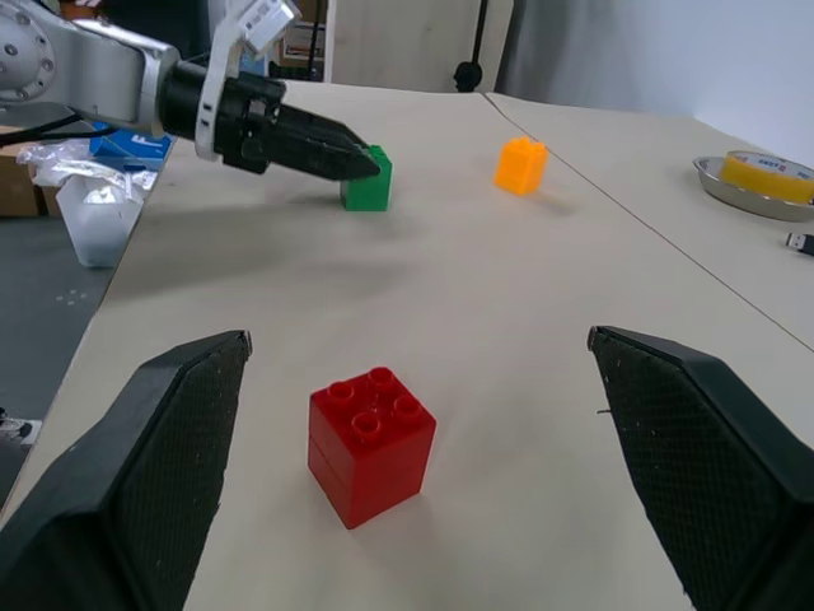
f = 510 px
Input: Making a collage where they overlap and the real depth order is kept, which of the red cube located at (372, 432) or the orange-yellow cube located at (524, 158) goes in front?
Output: The red cube.
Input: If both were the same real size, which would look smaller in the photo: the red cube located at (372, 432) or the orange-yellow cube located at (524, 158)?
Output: The orange-yellow cube.
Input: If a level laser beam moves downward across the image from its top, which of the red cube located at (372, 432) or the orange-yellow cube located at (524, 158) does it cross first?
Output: The orange-yellow cube.
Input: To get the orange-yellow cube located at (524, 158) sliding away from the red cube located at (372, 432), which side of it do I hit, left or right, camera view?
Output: Left.
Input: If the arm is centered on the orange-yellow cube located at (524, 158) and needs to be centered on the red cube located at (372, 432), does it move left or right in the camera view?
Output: Left.
